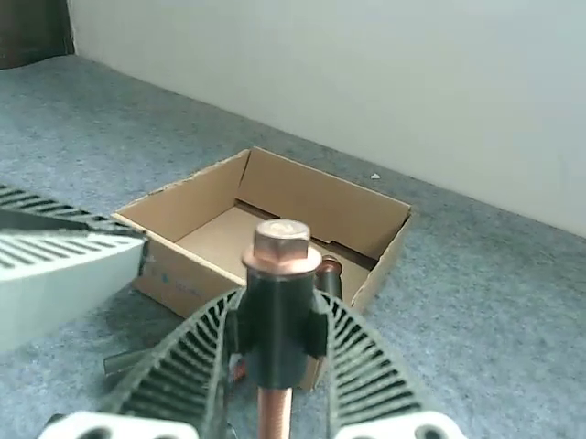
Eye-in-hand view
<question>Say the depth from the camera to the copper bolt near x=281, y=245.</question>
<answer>0.098 metres</answer>
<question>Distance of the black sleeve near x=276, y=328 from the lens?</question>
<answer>0.105 metres</answer>
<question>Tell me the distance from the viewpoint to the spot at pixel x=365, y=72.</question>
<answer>0.449 metres</answer>
